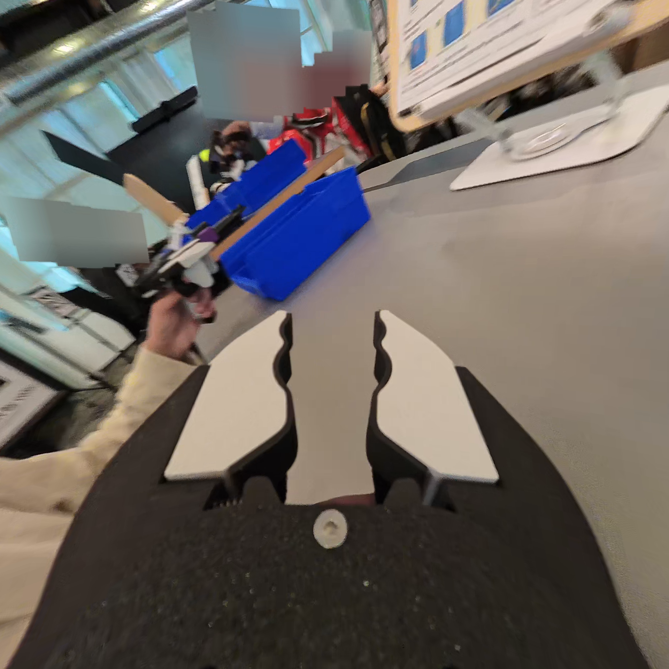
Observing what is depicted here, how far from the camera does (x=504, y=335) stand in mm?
226

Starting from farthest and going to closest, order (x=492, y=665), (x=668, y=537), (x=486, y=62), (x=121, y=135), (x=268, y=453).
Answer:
(x=121, y=135)
(x=486, y=62)
(x=668, y=537)
(x=268, y=453)
(x=492, y=665)

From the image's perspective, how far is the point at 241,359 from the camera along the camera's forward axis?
0.311 feet

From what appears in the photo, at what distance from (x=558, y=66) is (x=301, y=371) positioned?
40.7 cm

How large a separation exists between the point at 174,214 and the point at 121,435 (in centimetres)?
108.4

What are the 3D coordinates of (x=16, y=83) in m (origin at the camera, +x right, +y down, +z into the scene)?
(-3.267, -2.579, 2.884)

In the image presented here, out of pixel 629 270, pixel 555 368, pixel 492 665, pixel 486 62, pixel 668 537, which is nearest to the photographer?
pixel 492 665

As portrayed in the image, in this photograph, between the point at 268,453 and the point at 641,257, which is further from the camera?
the point at 641,257

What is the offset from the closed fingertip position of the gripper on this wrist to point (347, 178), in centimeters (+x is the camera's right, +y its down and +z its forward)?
(2.6, -28.3, 38.3)

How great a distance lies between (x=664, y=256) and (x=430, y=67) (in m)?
0.36

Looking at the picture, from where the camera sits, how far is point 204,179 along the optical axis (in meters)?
3.43

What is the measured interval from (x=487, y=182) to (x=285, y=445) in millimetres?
493

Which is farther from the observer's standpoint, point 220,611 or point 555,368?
point 555,368

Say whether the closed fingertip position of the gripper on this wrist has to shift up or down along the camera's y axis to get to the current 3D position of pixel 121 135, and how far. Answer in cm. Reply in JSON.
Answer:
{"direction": "up", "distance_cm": 277.1}

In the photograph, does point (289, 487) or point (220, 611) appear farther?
point (289, 487)

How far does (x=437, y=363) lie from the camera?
0.307ft

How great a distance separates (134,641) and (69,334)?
18.215ft

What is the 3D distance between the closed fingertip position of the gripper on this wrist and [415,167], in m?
0.69

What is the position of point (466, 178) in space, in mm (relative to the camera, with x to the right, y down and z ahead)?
(220, -259, 466)

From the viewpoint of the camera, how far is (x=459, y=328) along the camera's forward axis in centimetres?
25.6

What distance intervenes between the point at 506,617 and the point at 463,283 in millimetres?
294

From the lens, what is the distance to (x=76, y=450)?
1.278 ft

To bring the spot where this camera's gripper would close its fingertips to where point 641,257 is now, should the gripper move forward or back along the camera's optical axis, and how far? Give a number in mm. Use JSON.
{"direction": "forward", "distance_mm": 68}

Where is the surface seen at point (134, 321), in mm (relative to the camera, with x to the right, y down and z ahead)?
(-1365, -87, 1914)

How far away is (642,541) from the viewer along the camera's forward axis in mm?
120

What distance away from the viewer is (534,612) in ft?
0.13

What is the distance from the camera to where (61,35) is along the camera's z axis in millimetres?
3123
